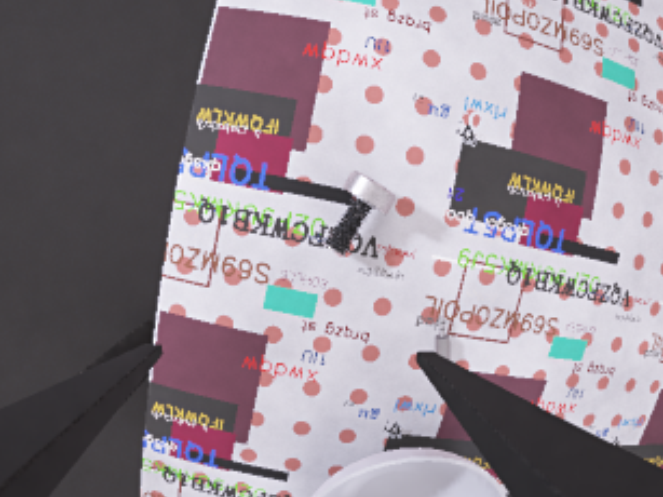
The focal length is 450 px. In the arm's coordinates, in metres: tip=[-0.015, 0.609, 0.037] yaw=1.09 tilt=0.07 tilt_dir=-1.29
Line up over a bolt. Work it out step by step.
Bolt: pixel (359, 208)
Spot straight below the gripper: (300, 289)
Error right in the picture ~ 0.032 m
Error up in the picture ~ 0.053 m
Picture right, in the arm's axes = (cos(yaw), sin(yaw)) = (cos(1.09), sin(1.09)) = (0.462, 0.887)
Picture up, in the arm's axes = (-sin(yaw), cos(yaw)) = (-0.887, 0.462)
Move = error right * picture right + error up * picture up = 0.032 * (0.462, 0.887) + 0.053 * (-0.887, 0.462) = (-0.032, 0.053) m
Target = tip + move = (-0.015, 0.609) + (-0.032, 0.053) = (-0.047, 0.662) m
Distance to move = sqrt((-0.032)**2 + 0.053**2) = 0.062 m
Lined up already (within 0.02 m)? 0.062 >= 0.02, so no
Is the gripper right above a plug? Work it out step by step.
Plug: pixel (441, 340)
Spot straight below the gripper: (300, 289)
Error right in the picture ~ 0.091 m
Error up in the picture ~ -0.029 m
Picture right, in the arm's axes = (cos(yaw), sin(yaw)) = (cos(1.09), sin(1.09)) = (0.462, 0.887)
Picture up, in the arm's axes = (-sin(yaw), cos(yaw)) = (-0.887, 0.462)
Move = error right * picture right + error up * picture up = 0.091 * (0.462, 0.887) + (-0.029) * (-0.887, 0.462) = (0.068, 0.067) m
Target = tip + move = (-0.015, 0.609) + (0.068, 0.067) = (0.053, 0.676) m
Distance to move = sqrt(0.068**2 + 0.067**2) = 0.095 m
Lined up (within 0.02 m)? 0.095 >= 0.02, so no
